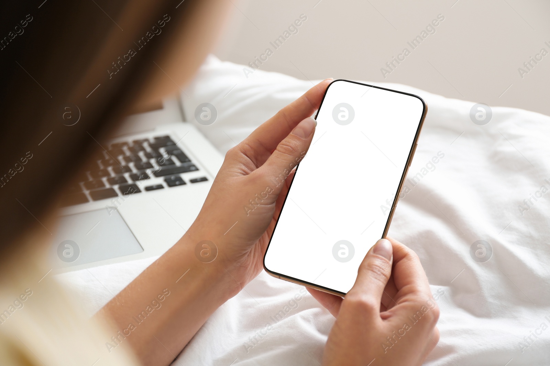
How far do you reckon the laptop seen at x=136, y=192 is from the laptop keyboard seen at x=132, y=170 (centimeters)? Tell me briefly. Straight line: 3.5cm.
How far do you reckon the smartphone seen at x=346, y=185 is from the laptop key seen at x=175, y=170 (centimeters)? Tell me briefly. Straight line: 20.4cm.
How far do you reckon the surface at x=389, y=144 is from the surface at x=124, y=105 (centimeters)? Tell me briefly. Straight line: 23.1cm.
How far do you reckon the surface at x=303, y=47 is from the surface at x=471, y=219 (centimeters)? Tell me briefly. Straight line: 38.1cm.
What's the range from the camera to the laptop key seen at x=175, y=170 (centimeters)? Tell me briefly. Roughly 52.4cm.
